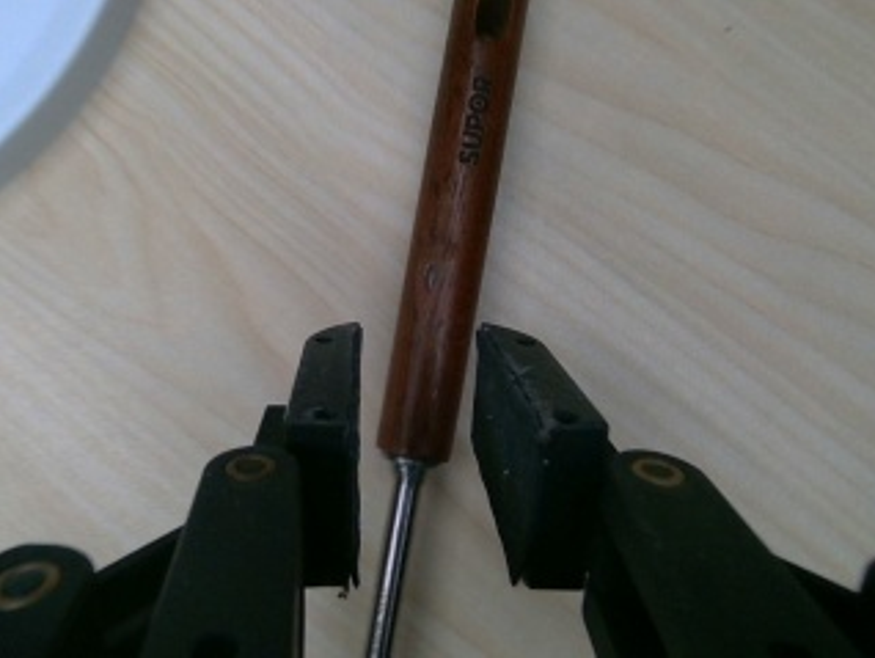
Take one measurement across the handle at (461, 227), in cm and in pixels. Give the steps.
Actual span ≈ 1.6 cm
Opposite edges: (417, 220), (487, 232)
Span in pixels = √((487 - 417)² + (232 - 220)²) = 71 px
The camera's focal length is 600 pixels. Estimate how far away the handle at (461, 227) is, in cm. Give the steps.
Distance = focal length · actual span / span in pixels = 600 · 1.6 / 71 = 13.5 cm
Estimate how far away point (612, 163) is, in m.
0.153
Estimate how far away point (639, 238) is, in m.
0.151
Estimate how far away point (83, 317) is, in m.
0.154
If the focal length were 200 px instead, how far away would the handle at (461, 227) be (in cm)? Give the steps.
Distance = focal length · actual span / span in pixels = 200 · 1.6 / 71 = 4.5 cm
